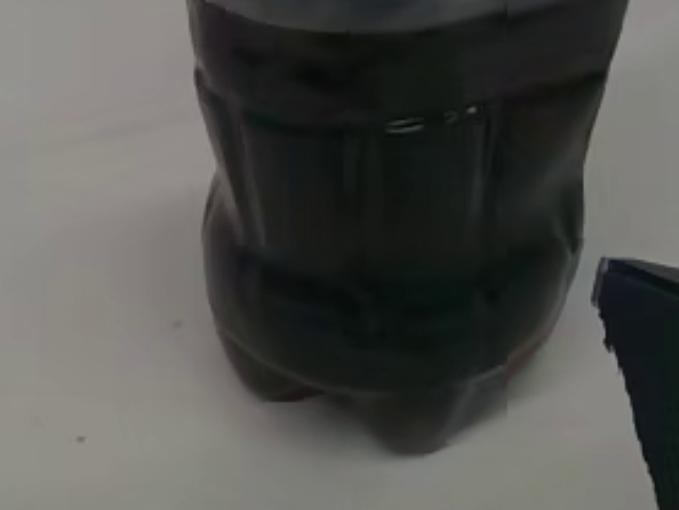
Input: Which is nearer in depth, the spot at 221,256 or the spot at 145,236?
A: the spot at 221,256
B: the spot at 145,236
Output: A
Input: Would you say the spot at 390,445 lies more than 74 mm from where the camera is?
A: No
B: Yes
Output: B
Input: What is the depth value of the spot at 484,501?
A: 390 mm
B: 240 mm
C: 148 mm
D: 91 mm
Output: C
Input: Who's closer to the camera, the spot at 332,116 or the spot at 256,302?
A: the spot at 332,116
B: the spot at 256,302
Output: A
